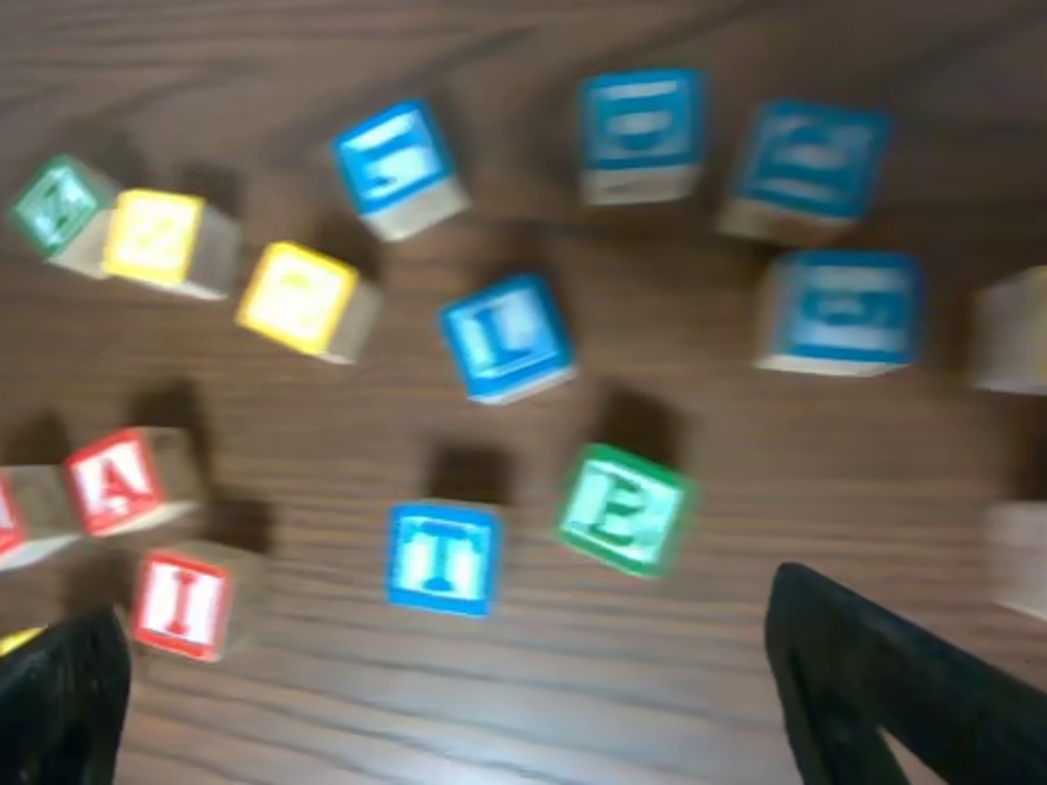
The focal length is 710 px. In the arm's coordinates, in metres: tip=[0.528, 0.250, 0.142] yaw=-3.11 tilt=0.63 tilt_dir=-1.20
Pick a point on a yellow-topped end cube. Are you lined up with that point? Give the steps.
Yellow-topped end cube: at (158, 216)
Going straight down, the gripper lands at: (528, 563)
Gap right in the image ~ -0.121 m
Gap up in the image ~ 0.116 m
Image right, in the arm's axes = (cos(yaw), sin(yaw)) = (cos(-3.11), sin(-3.11)) = (-1.000, -0.032)
Image up, in the arm's axes = (-sin(yaw), cos(yaw)) = (0.032, -1.000)
Move = gap right * image right + gap up * image up = -0.121 * (-1.000, -0.032) + 0.116 * (0.032, -1.000) = (0.125, -0.112) m
New position = tip + move = (0.528, 0.250) + (0.125, -0.112) = (0.653, 0.138) m
Length of the move = sqrt(0.125**2 + (-0.112)**2) = 0.168 m
Lined up (within 0.02 m)? 0.168 >= 0.02, so no
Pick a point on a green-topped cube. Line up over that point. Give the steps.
Green-topped cube: at (629, 498)
Going straight down, the gripper lands at: (528, 563)
Gap right in the image ~ 0.032 m
Gap up in the image ~ 0.022 m
Image right, in the arm's axes = (cos(yaw), sin(yaw)) = (cos(-3.11), sin(-3.11)) = (-1.000, -0.032)
Image up, in the arm's axes = (-sin(yaw), cos(yaw)) = (0.032, -1.000)
Move = gap right * image right + gap up * image up = 0.032 * (-1.000, -0.032) + 0.022 * (0.032, -1.000) = (-0.031, -0.023) m
New position = tip + move = (0.528, 0.250) + (-0.031, -0.023) = (0.497, 0.227) m
Length of the move = sqrt((-0.031)**2 + (-0.023)**2) = 0.039 m
Lined up before moving (within 0.02 m)? 0.039 >= 0.02, so no
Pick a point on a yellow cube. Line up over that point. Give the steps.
Yellow cube: at (308, 306)
Going straight down, the gripper lands at: (528, 563)
Gap right in the image ~ -0.065 m
Gap up in the image ~ 0.081 m
Image right, in the arm's axes = (cos(yaw), sin(yaw)) = (cos(-3.11), sin(-3.11)) = (-1.000, -0.032)
Image up, in the arm's axes = (-sin(yaw), cos(yaw)) = (0.032, -1.000)
Move = gap right * image right + gap up * image up = -0.065 * (-1.000, -0.032) + 0.081 * (0.032, -1.000) = (0.068, -0.079) m
New position = tip + move = (0.528, 0.250) + (0.068, -0.079) = (0.596, 0.171) m
Length of the move = sqrt(0.068**2 + (-0.079)**2) = 0.104 m
Lined up before moving (within 0.02 m)? 0.104 >= 0.02, so no
